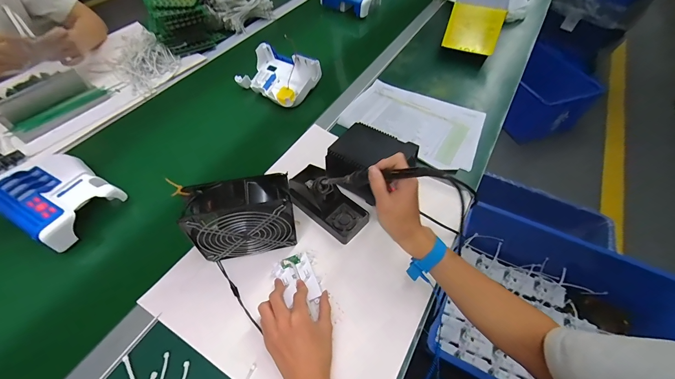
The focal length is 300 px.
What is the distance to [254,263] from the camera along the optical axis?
517 mm

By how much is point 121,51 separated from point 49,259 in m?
0.613

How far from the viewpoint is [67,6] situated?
877 millimetres

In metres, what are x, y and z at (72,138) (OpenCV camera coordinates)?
(-0.559, -0.107, 0.635)

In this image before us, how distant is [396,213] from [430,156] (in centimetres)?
29.0

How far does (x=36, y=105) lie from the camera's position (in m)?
0.668

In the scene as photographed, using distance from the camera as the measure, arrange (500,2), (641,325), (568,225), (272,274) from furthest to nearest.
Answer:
1. (568,225)
2. (500,2)
3. (641,325)
4. (272,274)

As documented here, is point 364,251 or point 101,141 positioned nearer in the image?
point 364,251

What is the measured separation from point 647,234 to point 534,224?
93.8 cm

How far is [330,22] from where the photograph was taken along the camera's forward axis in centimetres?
110.0

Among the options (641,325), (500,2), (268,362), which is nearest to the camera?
(268,362)

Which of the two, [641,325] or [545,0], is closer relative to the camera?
[641,325]

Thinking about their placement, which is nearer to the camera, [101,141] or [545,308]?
[101,141]

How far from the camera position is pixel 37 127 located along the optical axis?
0.656m

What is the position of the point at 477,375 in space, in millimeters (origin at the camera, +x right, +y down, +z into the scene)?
(259, 345, 557)

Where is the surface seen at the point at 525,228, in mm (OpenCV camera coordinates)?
(474, 98, 760)

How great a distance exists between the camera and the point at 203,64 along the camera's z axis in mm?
844

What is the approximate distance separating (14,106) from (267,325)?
73.5cm

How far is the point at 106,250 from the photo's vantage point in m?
0.583

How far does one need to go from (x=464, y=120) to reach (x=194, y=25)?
2.539 feet

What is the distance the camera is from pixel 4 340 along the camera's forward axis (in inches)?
18.62

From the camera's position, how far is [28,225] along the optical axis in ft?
1.540

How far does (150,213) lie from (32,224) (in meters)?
0.184
